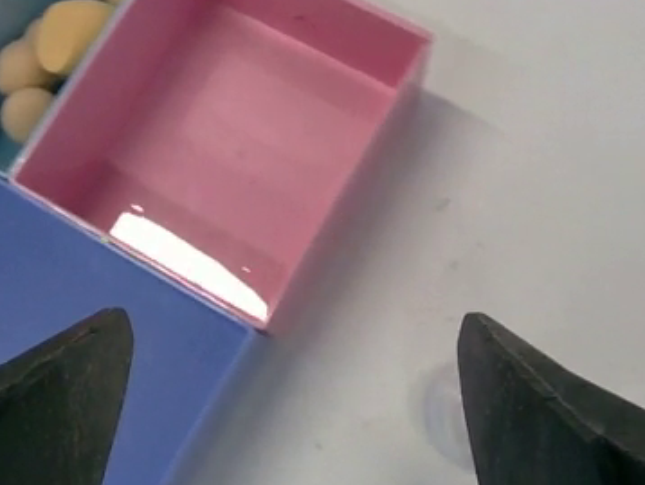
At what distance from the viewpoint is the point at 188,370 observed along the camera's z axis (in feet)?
1.289

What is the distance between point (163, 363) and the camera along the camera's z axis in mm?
395

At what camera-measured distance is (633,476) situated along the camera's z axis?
0.068 meters

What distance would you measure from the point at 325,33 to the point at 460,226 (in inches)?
5.25

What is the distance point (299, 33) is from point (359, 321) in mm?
172

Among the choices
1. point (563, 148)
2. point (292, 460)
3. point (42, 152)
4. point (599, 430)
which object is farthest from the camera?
point (563, 148)

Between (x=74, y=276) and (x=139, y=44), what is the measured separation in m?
0.138

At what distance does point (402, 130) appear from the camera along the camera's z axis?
1.366 feet

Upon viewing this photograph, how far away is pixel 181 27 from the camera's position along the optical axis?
42.0 cm

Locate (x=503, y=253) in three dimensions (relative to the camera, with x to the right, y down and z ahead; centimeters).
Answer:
(10.2, 0.6, 39.8)

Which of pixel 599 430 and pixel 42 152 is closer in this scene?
pixel 599 430

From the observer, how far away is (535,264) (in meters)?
0.396

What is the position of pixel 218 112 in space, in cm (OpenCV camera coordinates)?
(-6.2, -7.7, 42.2)

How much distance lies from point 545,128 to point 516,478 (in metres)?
0.335

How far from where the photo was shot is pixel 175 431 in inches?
15.22

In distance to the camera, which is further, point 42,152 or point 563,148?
point 563,148

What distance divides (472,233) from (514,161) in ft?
0.162

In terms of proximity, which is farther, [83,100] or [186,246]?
[186,246]

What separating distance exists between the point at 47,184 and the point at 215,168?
0.093 meters

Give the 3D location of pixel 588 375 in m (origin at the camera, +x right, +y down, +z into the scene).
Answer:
(0.144, 0.072, 0.383)

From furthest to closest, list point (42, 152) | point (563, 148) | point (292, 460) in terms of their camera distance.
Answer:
point (563, 148) → point (292, 460) → point (42, 152)

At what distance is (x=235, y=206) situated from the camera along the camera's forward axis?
0.409 m

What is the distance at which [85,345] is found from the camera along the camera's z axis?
0.406ft
